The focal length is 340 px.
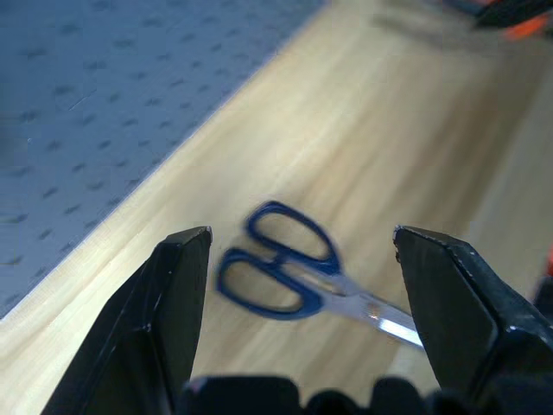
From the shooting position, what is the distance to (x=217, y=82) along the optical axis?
0.925 feet

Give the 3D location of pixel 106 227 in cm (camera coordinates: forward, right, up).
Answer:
(26.7, -13.4, -1.5)

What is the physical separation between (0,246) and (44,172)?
5.7 centimetres

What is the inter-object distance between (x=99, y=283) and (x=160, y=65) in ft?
0.537

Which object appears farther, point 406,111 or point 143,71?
point 406,111

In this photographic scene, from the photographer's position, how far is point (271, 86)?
32.0 centimetres

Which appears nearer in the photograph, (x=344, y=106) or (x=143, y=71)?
(x=143, y=71)

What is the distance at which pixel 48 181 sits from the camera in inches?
8.38

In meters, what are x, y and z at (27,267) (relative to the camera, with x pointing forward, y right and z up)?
(0.237, -0.175, -0.041)

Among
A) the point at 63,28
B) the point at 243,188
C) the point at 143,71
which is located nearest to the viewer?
the point at 63,28

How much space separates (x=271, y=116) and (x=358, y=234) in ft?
0.434

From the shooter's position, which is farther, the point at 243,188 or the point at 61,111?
the point at 243,188

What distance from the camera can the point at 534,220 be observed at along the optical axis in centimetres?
24.6

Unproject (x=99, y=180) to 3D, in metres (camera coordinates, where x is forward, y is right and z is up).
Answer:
(0.244, -0.127, 0.021)

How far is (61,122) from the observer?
7.78 inches

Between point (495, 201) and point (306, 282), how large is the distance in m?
0.156

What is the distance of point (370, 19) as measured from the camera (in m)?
0.352

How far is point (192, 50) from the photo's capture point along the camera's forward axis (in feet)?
0.801

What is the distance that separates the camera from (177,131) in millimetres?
276

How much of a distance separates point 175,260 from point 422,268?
0.062 metres

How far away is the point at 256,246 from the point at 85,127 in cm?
13.7

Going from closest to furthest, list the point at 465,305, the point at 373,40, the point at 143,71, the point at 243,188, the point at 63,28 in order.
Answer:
1. the point at 465,305
2. the point at 63,28
3. the point at 143,71
4. the point at 243,188
5. the point at 373,40

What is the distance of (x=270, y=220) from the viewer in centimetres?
26.2
